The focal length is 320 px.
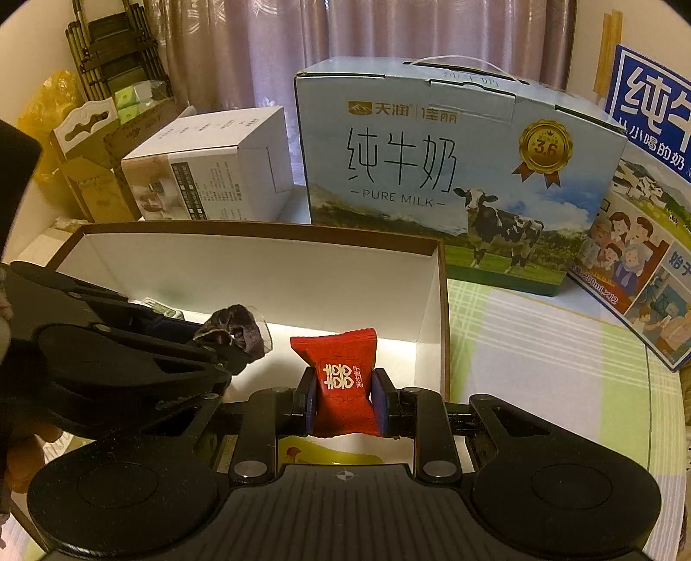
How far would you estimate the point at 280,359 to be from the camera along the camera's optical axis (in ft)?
0.912

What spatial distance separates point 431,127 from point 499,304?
18.9cm

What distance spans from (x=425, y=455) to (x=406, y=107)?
0.762ft

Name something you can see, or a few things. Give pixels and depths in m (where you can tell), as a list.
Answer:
- pure milk case [454,172]: 0.240 m
- checked tablecloth [540,345]: 0.271 m
- red candy packet [341,380]: 0.133 m
- white carton [207,168]: 0.301 m
- blue milk box [648,193]
- yellow packet [337,453]: 0.219 m

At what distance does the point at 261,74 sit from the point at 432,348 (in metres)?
1.427

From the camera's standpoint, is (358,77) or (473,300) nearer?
(358,77)

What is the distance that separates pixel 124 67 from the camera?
1027 mm

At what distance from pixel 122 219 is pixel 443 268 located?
3.742 feet

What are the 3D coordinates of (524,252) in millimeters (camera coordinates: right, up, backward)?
(175, 46, -277)

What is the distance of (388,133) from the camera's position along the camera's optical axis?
23.0cm

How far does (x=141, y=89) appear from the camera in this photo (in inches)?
34.20

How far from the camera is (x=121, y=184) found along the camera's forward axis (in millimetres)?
813

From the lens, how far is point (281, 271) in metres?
0.243

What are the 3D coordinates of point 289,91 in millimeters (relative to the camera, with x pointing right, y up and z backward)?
(-231, 880, -1151)

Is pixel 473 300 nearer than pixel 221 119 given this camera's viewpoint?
Yes

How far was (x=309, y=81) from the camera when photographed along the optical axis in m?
0.210

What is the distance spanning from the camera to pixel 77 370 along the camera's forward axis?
7.2 cm

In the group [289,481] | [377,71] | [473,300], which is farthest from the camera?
[473,300]
